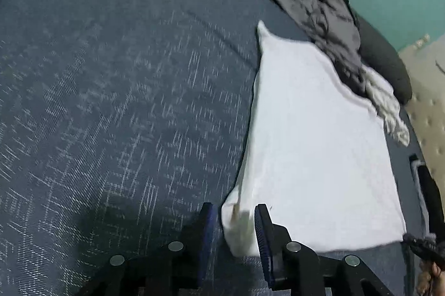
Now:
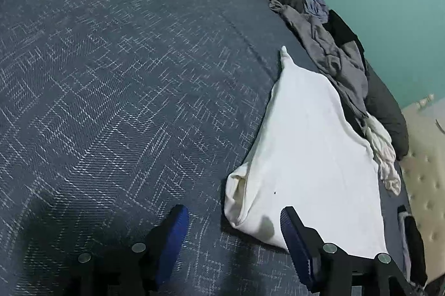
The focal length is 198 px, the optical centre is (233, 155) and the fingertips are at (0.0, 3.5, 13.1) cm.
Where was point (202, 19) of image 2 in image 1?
[162, 25]
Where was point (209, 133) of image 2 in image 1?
[196, 167]
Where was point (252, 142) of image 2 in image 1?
[242, 156]
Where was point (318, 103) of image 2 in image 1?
[309, 76]
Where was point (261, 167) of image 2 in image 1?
[254, 181]
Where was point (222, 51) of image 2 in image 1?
[190, 59]
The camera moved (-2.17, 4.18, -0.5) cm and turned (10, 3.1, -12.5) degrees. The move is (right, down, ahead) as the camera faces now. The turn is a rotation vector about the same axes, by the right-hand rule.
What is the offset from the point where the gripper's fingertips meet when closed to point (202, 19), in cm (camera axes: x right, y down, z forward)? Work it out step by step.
Match in image 1: (162, 25)
Lens distortion: significant, but it mostly cancels in the depth
Without the rotation = (162, 25) rotated by (-10, -3.1, 12.5) degrees = (181, 56)
Shift in y = 56 − 19 = 37 px
Pixels from centre = 56 − 155 = -99 px
Depth = (focal length × move down − pixels from centre × move ahead) ÷ shift = (198 × 4.18 − (-99) × (-0.5)) ÷ 37 = (827.64 − 49.5) ÷ 37 = 778.14 ÷ 37 = 21.0 cm
Right of the camera ≈ -4.0 cm
Down from the camera ≈ -17.7 cm
Offset = (right, down, depth) − fingertips = (-4.0, -17.7, 21.0) − (0.0, 3.5, 13.1) = (-4.0, -21.2, 7.9) cm
Between the fingers? no
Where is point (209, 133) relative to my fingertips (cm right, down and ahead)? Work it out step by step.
Match in image 1: (196, 167)
Lens distortion: small
Without the rotation = (196, 167) rotated by (-10, -3.1, 12.5) degrees = (178, 193)
Shift in y = 193 − 133 = 60 px
Pixels from centre = 193 − 155 = 38 px
Depth = (focal length × move down − pixels from centre × move ahead) ÷ shift = (198 × 4.18 − 38 × (-0.5)) ÷ 60 = (827.64 − (-19)) ÷ 60 = 846.64 ÷ 60 = 14.1 cm
Right of the camera = (x − centre x) × depth ÷ focal length = (209 − 233) × 14.1 ÷ 198 = -1.7 cm
Down from the camera = (y − centre y) × depth ÷ focal length = (133 − 155) × 14.1 ÷ 198 = -1.6 cm
Offset = (right, down, depth) − fingertips = (-1.7, -1.6, 14.1) − (0.0, 3.5, 13.1) = (-1.7, -5.1, 1.0) cm
Between the fingers? no
